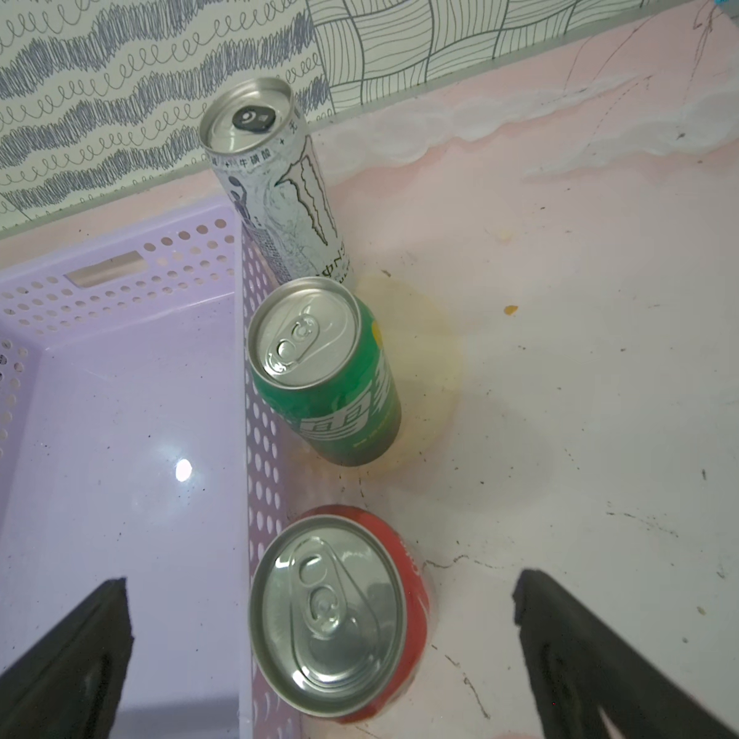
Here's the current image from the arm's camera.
vertical offset, wrist-cam image, gripper line to the red can near [335, 614]
I need it in meters. Positive means down.
Answer: 0.042
Is the red can near [335, 614] beyond where the jaws end up after a 0.01 m advance along their pointing direction?
Answer: yes
How far do I need to slide sideways to line up with the red can near [335, 614] (meters)? Use signs: + is right.
Answer: 0.004
